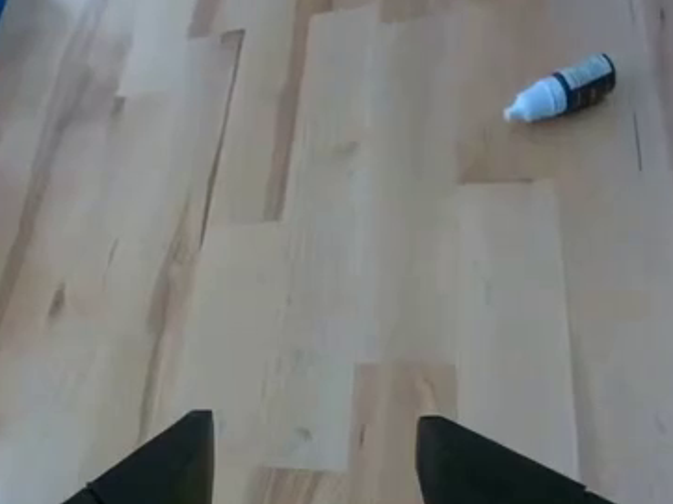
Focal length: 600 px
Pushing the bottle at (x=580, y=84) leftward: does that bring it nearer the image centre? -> yes
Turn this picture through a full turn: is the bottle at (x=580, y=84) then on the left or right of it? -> right
